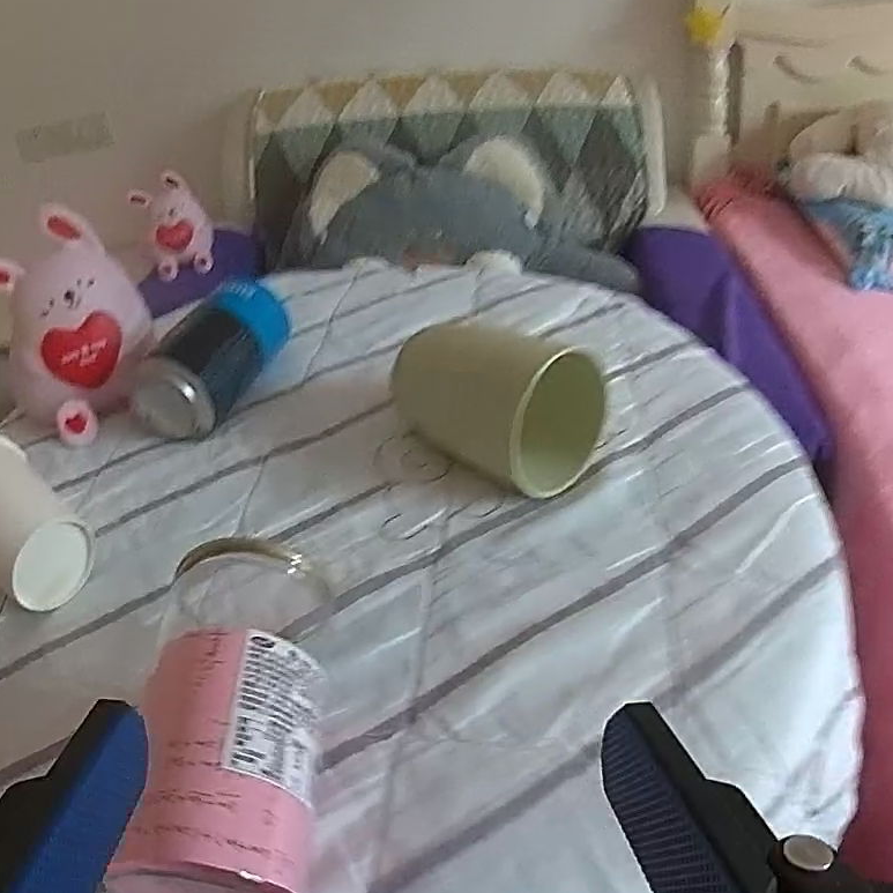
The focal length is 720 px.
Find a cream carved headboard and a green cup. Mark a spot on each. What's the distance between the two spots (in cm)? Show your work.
Cream carved headboard: pixel (773, 66), depth ≈ 91.8 cm
Green cup: pixel (503, 400), depth ≈ 32.7 cm
Gap across the image ≈ 100.3 cm
Depth gap = 91.8 - 32.7 = 59.1 cm
Total distance = sqrt(gap across the image^2 + depth gap^2) = sqrt(100.3^2 + 59.1^2) = 116.4 cm
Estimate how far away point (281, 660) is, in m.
0.240
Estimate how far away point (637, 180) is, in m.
0.991
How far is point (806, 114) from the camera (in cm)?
95.2
